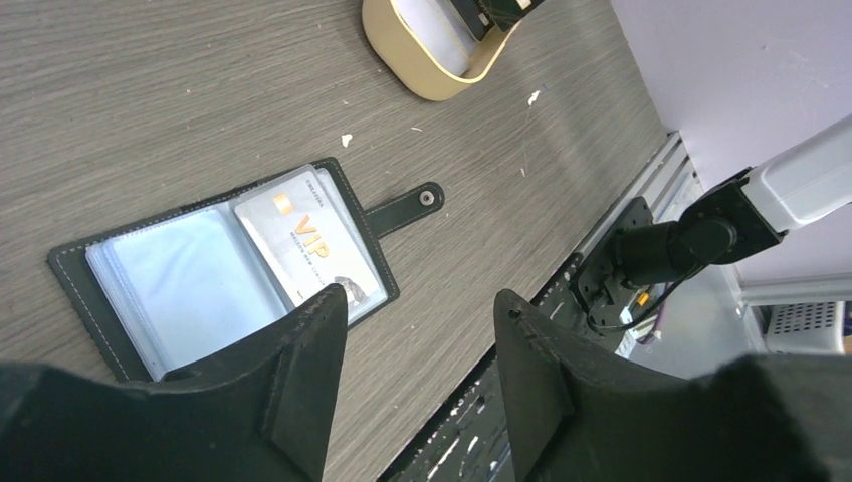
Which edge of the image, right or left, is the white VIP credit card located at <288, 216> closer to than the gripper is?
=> left
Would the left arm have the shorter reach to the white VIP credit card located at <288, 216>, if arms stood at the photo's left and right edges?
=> yes
